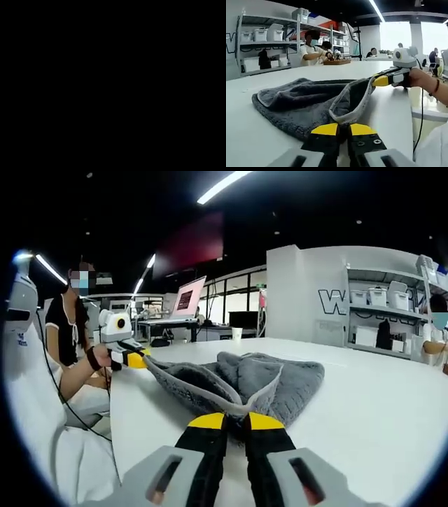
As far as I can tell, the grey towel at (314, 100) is 25 centimeters from the camera.
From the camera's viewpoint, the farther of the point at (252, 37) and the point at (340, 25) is the point at (340, 25).
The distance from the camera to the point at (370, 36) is 544 centimeters.
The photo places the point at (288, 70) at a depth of 113 centimeters.
